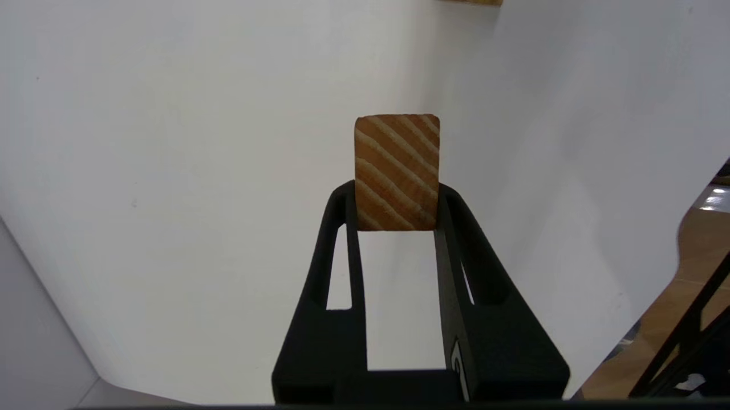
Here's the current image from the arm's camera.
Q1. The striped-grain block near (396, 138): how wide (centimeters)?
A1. 2.4cm.

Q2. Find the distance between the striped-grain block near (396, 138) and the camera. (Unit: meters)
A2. 0.106m.

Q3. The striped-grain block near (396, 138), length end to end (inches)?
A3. 1.4in.

